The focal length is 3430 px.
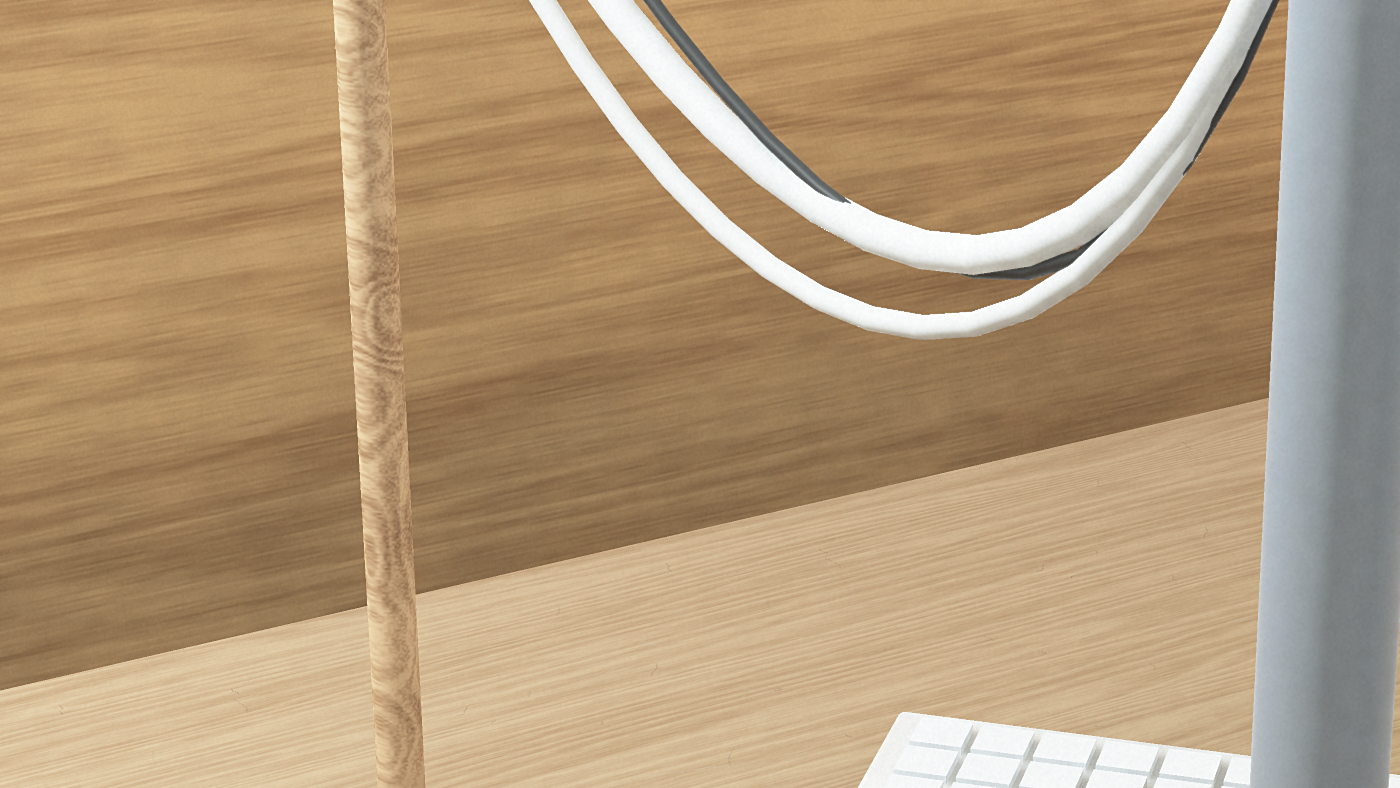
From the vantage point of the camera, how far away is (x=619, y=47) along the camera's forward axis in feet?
4.16

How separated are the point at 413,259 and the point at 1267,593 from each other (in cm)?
61.0

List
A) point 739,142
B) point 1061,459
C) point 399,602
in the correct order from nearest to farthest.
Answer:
point 739,142 < point 399,602 < point 1061,459

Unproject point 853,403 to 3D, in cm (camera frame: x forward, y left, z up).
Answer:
(137.1, -6.1, -0.4)

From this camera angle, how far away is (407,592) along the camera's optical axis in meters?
0.93

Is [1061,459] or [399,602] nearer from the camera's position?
[399,602]

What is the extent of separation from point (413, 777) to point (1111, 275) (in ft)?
1.79

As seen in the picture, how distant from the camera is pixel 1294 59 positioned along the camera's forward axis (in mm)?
652

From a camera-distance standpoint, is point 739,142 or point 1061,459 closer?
point 739,142

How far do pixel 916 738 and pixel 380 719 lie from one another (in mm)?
179

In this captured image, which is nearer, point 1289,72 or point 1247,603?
point 1289,72

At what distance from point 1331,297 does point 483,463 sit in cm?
67.1

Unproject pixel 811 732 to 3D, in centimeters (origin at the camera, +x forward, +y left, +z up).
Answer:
(107.7, -3.5, -10.6)

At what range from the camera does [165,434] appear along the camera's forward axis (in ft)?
4.04

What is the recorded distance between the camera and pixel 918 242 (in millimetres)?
750

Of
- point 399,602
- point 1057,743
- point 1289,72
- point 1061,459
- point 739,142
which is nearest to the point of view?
point 1289,72

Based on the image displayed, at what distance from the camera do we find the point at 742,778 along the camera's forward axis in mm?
1049

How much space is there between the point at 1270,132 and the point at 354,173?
635 millimetres

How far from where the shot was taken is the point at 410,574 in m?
0.93

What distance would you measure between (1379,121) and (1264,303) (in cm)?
81.7

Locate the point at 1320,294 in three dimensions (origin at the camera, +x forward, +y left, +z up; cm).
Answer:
(66.1, -11.9, 1.9)

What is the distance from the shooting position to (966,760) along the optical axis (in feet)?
3.35

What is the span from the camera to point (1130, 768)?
101.6 cm
